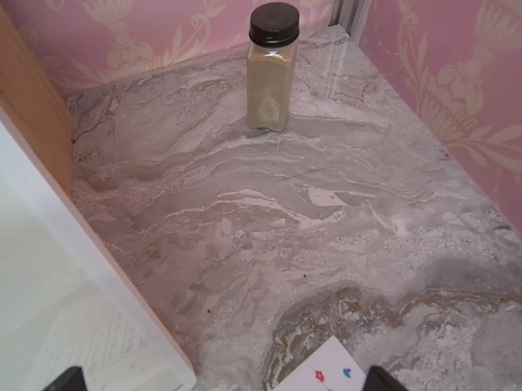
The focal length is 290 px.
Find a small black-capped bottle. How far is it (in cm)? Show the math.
Location: (271, 68)
Opposite edges: (246, 64), (294, 67)
Size in pixels = √((294 − 246)² + (67 − 64)²) = 48 px
Physical size ≈ 4.4 cm
Depth = focal length × physical size / size in pixels = 290 × 4.4 / 48 = 26.6 cm
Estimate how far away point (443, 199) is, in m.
0.275
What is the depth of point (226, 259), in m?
0.264
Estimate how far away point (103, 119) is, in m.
0.369
